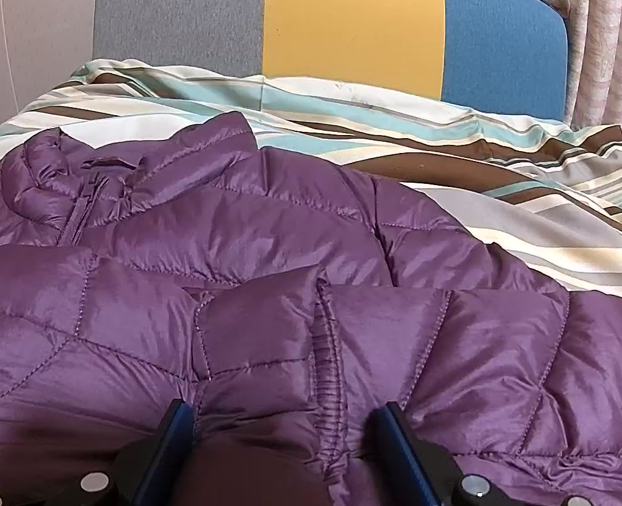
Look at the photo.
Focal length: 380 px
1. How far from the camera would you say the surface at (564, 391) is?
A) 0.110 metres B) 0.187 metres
A) 0.110 metres
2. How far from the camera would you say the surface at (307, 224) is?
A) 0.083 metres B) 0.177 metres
B) 0.177 metres
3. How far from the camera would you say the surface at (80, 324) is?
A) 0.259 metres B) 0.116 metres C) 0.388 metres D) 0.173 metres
B) 0.116 metres
